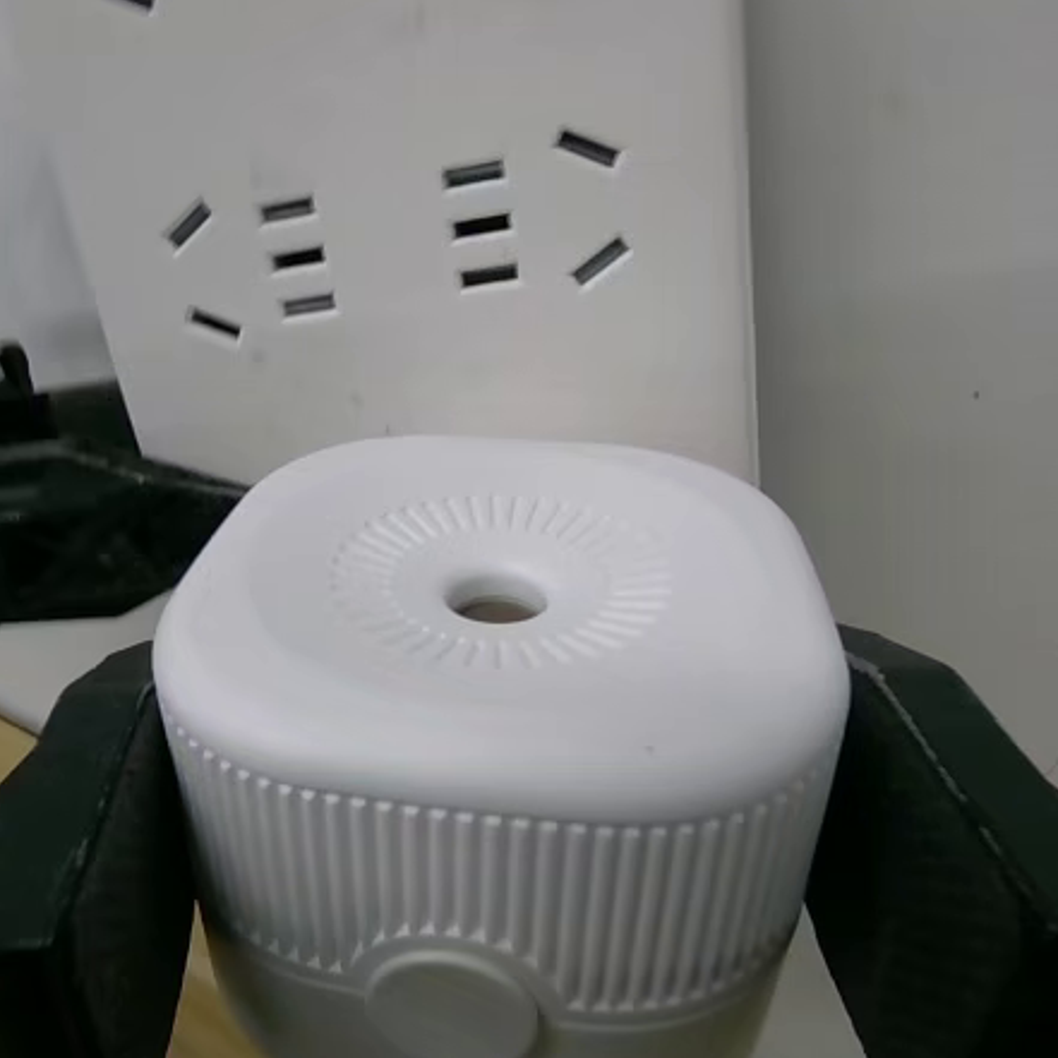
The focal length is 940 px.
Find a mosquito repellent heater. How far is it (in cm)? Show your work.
Position in the image: (502, 696)
Opposite edges: (179, 768), (823, 801)
Size in pixels = √((823 − 179)² + (801 − 768)²) = 645 px
Real size ≈ 4.8 cm
Distance = focal length × real size / size in pixels = 940 × 4.8 / 645 = 7.0 cm
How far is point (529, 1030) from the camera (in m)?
0.07
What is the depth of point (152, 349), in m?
0.13
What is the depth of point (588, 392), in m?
0.12
